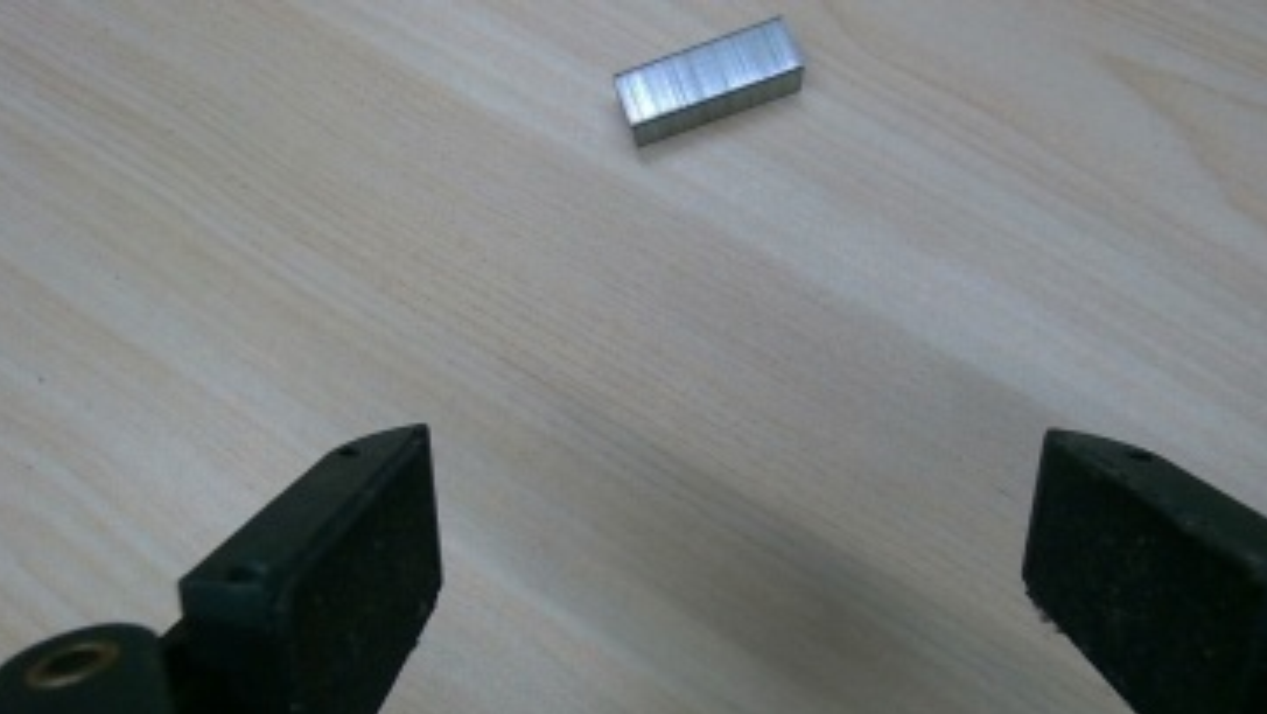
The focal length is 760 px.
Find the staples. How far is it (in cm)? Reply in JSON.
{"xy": [708, 82], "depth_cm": 14.7}
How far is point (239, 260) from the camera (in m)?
0.161
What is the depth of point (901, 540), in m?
0.139
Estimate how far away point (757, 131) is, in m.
0.154
